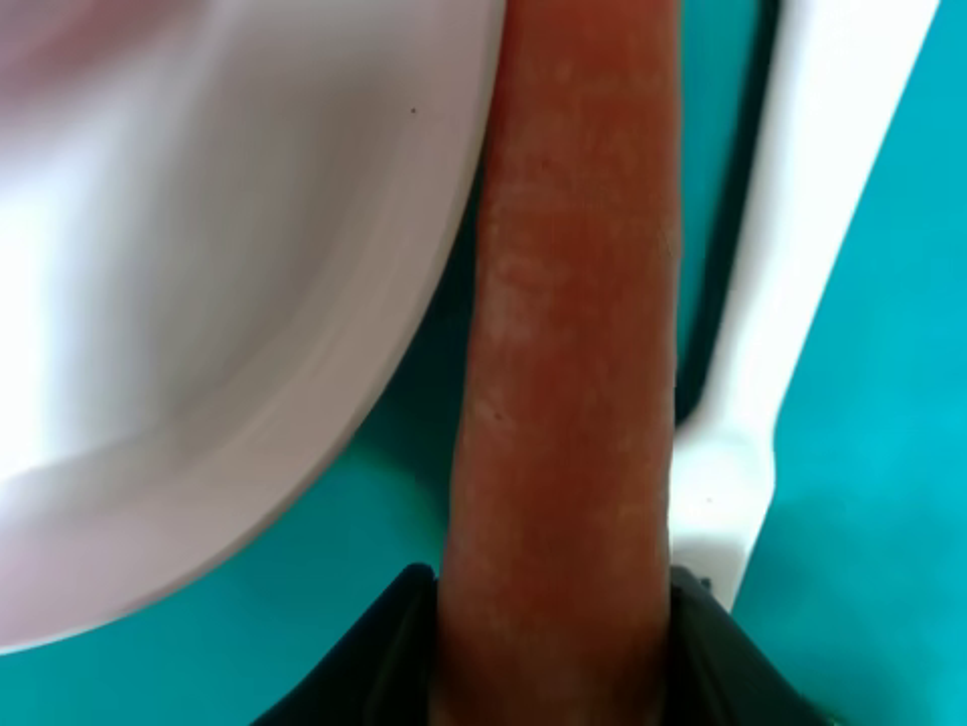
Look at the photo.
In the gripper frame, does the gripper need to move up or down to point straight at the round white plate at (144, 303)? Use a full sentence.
For pointing at the round white plate at (144, 303), the required vertical shift in the gripper's own frame is up.
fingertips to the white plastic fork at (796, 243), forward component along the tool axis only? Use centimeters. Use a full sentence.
The approach depth from the fingertips to the white plastic fork at (796, 243) is about 1.8 centimeters.
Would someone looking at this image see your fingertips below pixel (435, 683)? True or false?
False.
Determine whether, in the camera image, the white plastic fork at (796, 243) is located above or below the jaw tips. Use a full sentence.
In the camera image, the white plastic fork at (796, 243) is above the jaw tips.
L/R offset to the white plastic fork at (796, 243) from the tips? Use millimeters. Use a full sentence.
To line the gripper up with the white plastic fork at (796, 243), it needs to move 36 millimeters right.
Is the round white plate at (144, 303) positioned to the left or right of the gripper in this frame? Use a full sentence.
The round white plate at (144, 303) is positioned to the gripper's left.
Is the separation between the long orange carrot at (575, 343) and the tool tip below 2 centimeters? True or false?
false
